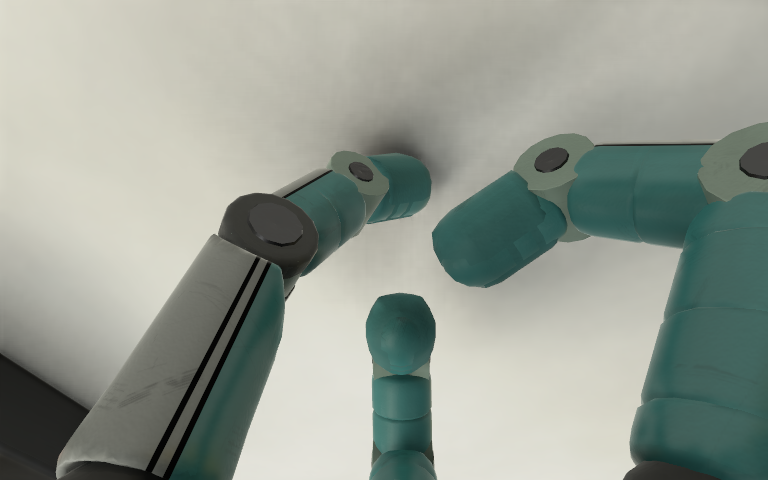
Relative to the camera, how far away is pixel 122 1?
10.7cm

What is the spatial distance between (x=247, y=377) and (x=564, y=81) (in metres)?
0.105

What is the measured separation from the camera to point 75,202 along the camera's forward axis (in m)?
0.148

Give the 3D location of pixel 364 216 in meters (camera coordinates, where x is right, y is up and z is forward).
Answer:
(-0.005, 0.006, 0.108)

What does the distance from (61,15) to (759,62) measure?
172 mm

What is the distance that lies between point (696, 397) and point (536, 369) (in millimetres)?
173

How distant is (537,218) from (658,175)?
2.1 cm

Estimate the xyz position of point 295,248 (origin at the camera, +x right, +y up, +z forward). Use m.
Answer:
(-0.016, -0.002, 0.082)

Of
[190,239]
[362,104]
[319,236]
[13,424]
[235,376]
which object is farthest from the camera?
[13,424]

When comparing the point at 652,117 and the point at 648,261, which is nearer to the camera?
the point at 652,117

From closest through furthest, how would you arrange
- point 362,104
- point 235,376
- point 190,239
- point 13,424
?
point 235,376 → point 362,104 → point 190,239 → point 13,424

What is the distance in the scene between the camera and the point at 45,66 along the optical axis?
117mm

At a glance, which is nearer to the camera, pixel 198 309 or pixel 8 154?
pixel 198 309

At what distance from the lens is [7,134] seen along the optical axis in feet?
0.431

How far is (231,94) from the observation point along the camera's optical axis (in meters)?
0.122

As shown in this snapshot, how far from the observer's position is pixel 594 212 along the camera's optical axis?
8.2 cm

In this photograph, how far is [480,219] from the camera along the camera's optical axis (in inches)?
3.54

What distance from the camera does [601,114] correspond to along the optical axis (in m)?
0.125

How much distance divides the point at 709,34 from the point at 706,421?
0.103 m

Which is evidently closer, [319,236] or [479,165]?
[319,236]

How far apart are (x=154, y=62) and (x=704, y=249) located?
4.92 inches

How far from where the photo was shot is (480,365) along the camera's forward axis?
21.2 centimetres

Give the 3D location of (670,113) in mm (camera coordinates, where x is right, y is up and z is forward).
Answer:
(78, 35, 125)
